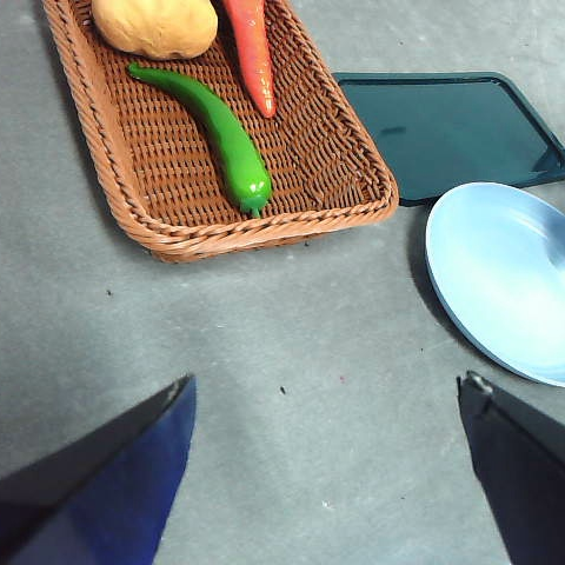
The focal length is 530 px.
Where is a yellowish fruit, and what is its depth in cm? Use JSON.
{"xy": [154, 21], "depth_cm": 40.0}
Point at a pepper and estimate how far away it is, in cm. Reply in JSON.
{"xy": [239, 155], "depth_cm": 37.7}
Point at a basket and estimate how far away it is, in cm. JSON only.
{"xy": [111, 177], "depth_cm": 30.5}
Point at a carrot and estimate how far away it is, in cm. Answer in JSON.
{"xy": [253, 53], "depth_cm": 43.8}
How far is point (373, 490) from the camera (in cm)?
32.7
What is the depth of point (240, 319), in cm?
35.7
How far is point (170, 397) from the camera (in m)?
0.115
